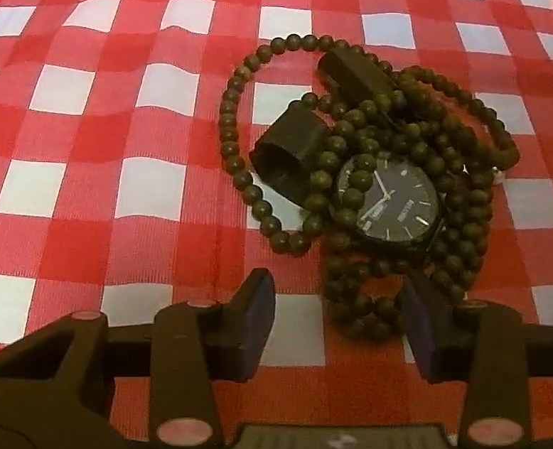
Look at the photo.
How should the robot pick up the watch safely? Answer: It should grip the watch gently by its strap and ease it free of the beads so the face isn't scratched and the strands don't snap.
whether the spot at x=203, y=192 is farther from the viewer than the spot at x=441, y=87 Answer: No.
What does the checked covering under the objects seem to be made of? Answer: It seems to be made of fabric, like a tablecloth.
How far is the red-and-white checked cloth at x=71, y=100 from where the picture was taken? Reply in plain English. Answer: 9.2 inches or so.
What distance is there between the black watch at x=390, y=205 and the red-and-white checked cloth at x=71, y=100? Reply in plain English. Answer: That's roughly 6.1 inches.
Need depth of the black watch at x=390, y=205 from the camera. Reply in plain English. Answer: Depth: 7.6 inches.
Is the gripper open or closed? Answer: The gripper is open, with a clear gap between its two fingers.
